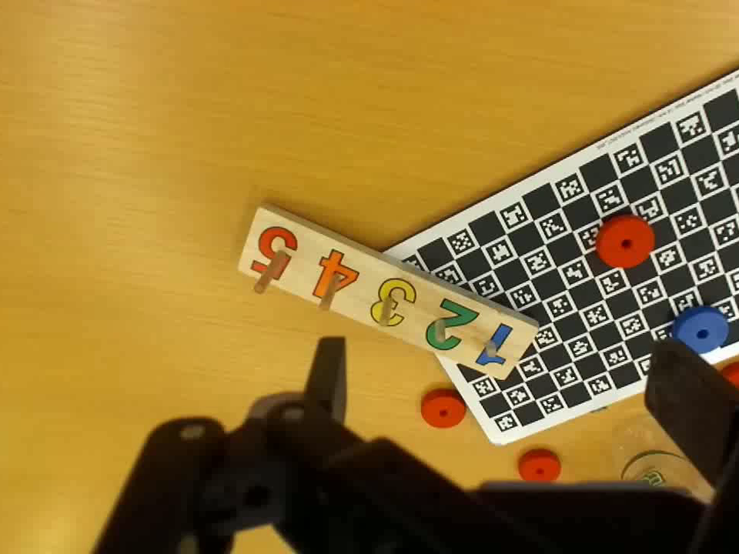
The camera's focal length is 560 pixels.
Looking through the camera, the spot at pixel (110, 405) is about nineteen inches away.
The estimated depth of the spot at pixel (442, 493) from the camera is three inches.
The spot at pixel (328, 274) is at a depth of sixteen inches.
